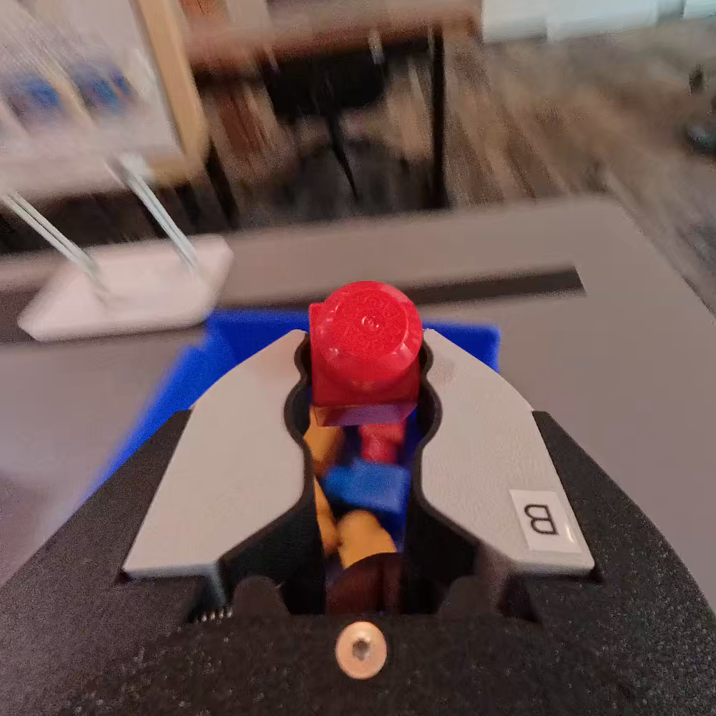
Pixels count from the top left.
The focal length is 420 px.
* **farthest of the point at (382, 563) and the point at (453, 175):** The point at (453, 175).
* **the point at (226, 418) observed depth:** 91 mm.
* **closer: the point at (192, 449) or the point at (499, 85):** The point at (192, 449).
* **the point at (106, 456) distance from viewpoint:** 367 mm.
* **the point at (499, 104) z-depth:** 2705 mm.
